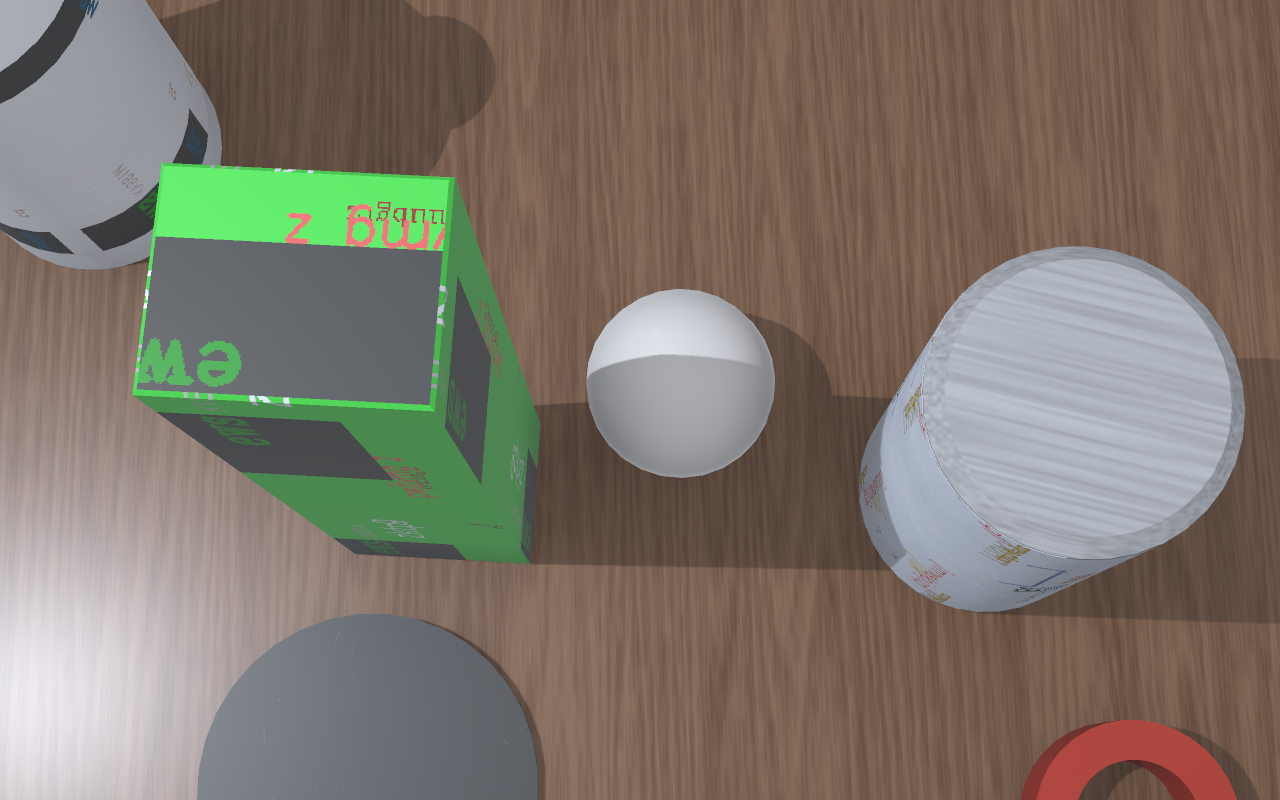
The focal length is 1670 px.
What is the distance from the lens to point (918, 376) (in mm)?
355

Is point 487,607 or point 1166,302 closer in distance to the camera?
point 1166,302

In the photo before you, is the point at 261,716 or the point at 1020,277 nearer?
the point at 1020,277

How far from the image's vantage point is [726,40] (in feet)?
1.606

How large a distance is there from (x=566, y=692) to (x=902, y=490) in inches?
4.59

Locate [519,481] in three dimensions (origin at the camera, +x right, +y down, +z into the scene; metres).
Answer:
(-0.030, 0.020, 0.411)

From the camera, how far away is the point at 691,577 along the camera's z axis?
0.456 metres

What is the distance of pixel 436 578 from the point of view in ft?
1.497

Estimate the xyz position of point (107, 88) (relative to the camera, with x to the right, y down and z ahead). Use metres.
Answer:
(-0.126, -0.074, 0.396)

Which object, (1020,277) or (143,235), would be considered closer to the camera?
(1020,277)

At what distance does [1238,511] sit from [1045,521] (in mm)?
148

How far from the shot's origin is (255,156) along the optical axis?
483 millimetres

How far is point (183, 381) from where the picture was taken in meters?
0.264

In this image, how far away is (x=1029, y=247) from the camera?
475mm

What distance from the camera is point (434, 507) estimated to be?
1.194ft

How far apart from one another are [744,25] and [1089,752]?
0.226 metres

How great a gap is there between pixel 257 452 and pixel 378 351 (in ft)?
0.184
